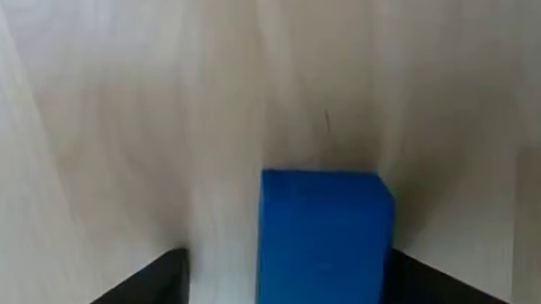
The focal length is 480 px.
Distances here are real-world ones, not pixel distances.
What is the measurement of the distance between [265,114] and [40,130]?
0.047 metres

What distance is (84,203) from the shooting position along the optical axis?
0.101m

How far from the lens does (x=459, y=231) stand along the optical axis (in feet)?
0.365

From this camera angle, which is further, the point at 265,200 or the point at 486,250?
the point at 486,250

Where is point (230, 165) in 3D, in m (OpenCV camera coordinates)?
(-0.009, 0.003, 0.101)

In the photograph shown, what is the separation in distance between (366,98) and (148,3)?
46mm

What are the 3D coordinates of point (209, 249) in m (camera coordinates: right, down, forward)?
(-0.014, 0.022, 0.107)

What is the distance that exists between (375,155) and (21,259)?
84mm

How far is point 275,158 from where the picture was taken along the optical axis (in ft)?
0.332

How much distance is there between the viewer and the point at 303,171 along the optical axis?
0.335ft

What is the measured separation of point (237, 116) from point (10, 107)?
0.046 metres

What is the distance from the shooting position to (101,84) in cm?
9.3

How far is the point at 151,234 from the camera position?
10.5cm

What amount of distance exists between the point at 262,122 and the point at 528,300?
0.080m

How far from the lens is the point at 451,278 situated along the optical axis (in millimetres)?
89

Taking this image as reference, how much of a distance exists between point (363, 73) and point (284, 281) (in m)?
0.043

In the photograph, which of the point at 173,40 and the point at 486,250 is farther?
the point at 486,250

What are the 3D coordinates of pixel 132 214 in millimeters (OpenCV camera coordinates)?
(-31, 14, 103)

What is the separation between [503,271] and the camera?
0.116 m

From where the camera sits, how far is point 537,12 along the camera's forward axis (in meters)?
0.096
